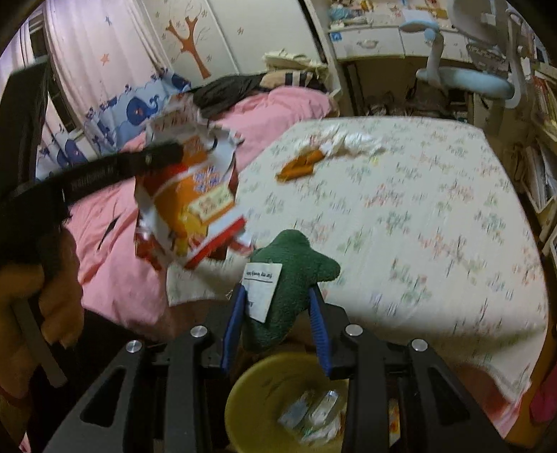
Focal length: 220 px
Question: Quick one: depth of the white label at pixel [263, 290]?
A: 10.8 centimeters
B: 7.1 centimeters
Answer: A

Question: Is the distance from the camera to the yellow bin at pixel [255, 385] smaller than the distance from the camera to the floral bed sheet at pixel [418, 217]?
A: No
B: Yes
Answer: A

Question: camera to the orange wrapper at pixel [299, 165] distance pls
A: 19.0 centimeters
B: 35.8 centimeters
Answer: B

Question: Find how much deeper point [232, 69] is than point [145, 204] in this image.
A: 108.4 centimeters
B: 177.6 centimeters
C: 291.0 centimeters
D: 476.7 centimeters
Answer: A

